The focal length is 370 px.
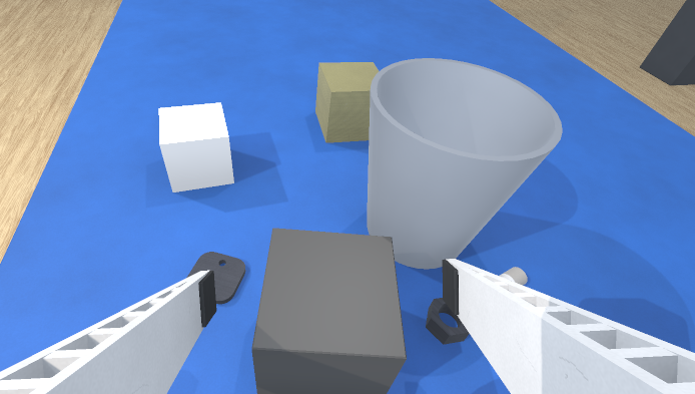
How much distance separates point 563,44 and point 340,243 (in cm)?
256.4

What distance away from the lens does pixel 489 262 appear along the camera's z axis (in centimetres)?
22.8

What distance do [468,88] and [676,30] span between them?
7.894 ft

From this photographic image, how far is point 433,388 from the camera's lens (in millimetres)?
173

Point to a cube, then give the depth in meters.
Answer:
[328,319], 0.134 meters

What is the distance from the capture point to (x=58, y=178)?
0.755 ft

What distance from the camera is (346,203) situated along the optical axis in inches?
9.74

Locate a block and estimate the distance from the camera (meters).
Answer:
(195, 146), 0.216 meters

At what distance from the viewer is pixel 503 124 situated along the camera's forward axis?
20.5cm

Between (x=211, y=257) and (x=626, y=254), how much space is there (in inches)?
10.01

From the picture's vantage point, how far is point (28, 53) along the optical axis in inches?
57.43

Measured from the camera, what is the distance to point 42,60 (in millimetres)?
1434

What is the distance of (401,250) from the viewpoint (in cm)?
20.8

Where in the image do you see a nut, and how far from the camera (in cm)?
[440, 328], 18.4 cm

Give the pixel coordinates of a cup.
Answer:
[440,179]

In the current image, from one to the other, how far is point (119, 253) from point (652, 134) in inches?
17.53

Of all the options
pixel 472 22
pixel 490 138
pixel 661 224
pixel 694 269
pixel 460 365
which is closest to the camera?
pixel 460 365

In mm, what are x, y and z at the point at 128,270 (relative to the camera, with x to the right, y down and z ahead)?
(-115, 39, 193)

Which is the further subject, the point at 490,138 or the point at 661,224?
the point at 661,224

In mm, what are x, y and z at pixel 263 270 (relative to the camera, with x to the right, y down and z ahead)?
(-46, 40, 204)

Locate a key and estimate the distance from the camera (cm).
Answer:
(223,274), 19.5 cm

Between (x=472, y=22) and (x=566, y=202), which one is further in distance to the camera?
(x=472, y=22)
